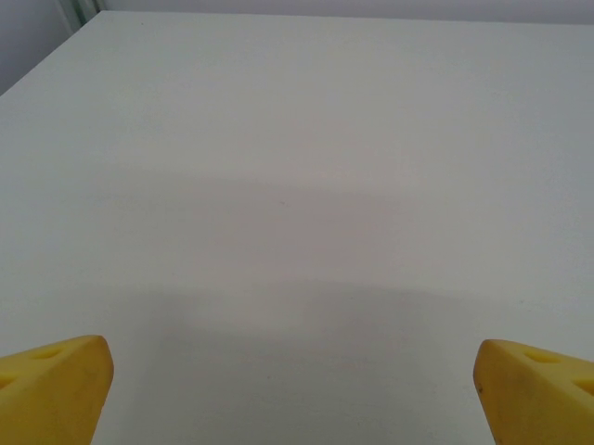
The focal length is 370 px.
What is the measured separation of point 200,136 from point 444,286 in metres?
0.186

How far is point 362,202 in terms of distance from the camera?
21.5cm

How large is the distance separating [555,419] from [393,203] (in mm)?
154

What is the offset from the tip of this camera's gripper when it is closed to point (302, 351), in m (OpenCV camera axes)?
(0.002, 0.022, 0.065)

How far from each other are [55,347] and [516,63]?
0.387 metres

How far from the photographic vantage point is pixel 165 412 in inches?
5.65

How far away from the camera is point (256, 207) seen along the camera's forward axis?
8.42 inches

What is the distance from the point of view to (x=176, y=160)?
0.242 metres

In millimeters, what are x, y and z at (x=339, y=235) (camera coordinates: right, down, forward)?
(25, 7, 199)

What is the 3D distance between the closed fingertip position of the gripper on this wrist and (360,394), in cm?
6.9

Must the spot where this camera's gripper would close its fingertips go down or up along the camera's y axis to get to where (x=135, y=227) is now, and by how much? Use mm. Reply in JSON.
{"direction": "up", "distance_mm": 32}

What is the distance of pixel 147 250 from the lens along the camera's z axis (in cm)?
19.4

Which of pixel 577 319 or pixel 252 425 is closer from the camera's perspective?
pixel 252 425

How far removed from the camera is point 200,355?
0.158 metres

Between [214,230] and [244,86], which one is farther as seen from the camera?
[244,86]

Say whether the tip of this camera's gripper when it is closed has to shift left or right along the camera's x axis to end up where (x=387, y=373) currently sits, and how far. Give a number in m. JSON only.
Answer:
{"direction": "right", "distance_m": 0.037}

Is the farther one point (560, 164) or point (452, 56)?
point (452, 56)

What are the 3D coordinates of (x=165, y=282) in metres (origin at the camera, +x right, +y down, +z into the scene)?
(-0.064, 0.030, 0.182)

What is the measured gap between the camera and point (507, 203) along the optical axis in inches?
8.37

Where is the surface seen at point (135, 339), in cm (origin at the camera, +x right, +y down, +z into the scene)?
(-7.1, 5.3, 16.3)

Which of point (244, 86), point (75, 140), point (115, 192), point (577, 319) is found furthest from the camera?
point (244, 86)

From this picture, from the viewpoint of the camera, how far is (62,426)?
0.075m

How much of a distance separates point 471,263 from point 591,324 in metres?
0.056

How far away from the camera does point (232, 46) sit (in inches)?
13.75

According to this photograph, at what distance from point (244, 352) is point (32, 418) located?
0.098 m

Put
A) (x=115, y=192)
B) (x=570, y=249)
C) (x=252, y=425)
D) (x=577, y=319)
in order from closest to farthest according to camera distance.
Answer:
(x=252, y=425), (x=577, y=319), (x=570, y=249), (x=115, y=192)
